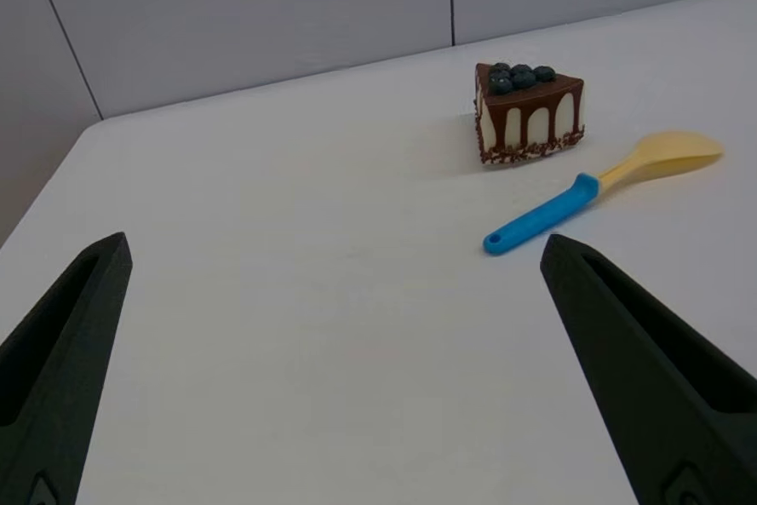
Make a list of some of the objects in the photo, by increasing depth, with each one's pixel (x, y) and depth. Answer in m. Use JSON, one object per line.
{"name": "blue and yellow spoon", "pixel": [667, 153], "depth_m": 0.334}
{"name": "chocolate cake slice", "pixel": [523, 113], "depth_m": 0.360}

